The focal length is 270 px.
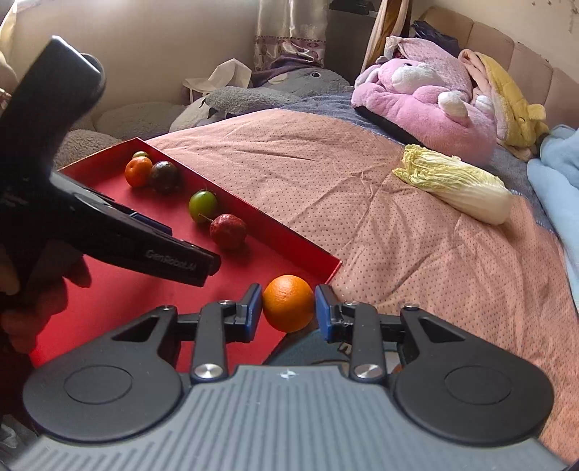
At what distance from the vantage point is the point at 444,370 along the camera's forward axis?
0.051 m

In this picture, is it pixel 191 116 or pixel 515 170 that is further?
pixel 191 116

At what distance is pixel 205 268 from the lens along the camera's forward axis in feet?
0.510

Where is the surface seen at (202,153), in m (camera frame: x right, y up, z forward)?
(-0.129, 0.111, 0.380)

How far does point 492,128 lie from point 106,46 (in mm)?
1392

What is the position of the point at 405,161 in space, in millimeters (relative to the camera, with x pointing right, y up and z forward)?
(198, 111, 420)

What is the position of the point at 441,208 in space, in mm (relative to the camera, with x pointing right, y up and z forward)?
(231, 28, 365)

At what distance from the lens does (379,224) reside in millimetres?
322

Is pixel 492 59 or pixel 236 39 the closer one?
pixel 492 59

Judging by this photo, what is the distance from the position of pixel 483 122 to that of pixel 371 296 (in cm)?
48.6

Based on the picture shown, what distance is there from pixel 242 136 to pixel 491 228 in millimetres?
435

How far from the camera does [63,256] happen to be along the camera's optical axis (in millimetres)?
113

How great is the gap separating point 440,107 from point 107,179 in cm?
58.2

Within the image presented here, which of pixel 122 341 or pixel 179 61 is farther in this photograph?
pixel 179 61

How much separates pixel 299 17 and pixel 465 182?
135.0cm

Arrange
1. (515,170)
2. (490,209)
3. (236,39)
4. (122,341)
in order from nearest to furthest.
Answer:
(122,341), (490,209), (515,170), (236,39)

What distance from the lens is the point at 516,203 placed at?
390mm

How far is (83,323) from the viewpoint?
0.168 metres

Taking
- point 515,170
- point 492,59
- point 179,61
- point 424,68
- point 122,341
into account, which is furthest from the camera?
point 179,61

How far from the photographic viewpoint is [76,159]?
0.574 meters

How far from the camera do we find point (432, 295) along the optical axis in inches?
9.91

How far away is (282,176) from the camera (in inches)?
14.50

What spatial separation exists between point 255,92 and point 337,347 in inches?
35.63
